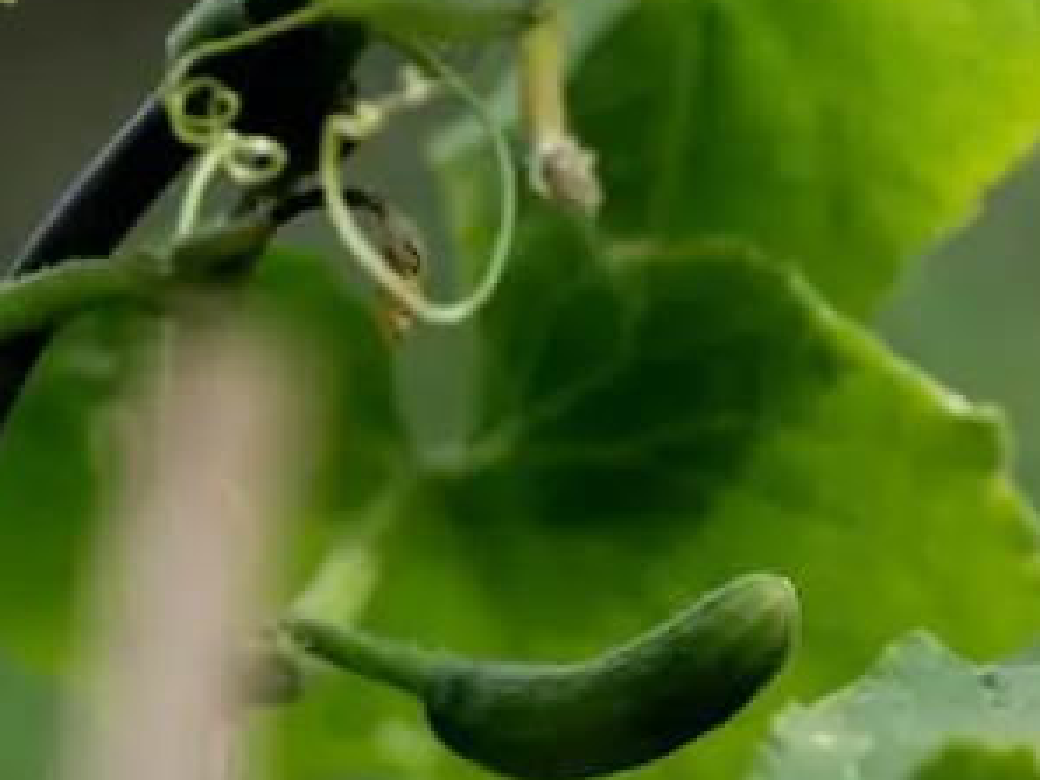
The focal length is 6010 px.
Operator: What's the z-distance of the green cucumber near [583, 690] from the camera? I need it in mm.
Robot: 516 millimetres.
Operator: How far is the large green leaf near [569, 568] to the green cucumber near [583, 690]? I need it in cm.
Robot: Best guess: 14.9 centimetres.
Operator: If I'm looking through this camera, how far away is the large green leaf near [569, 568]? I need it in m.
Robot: Its depth is about 0.664 metres.
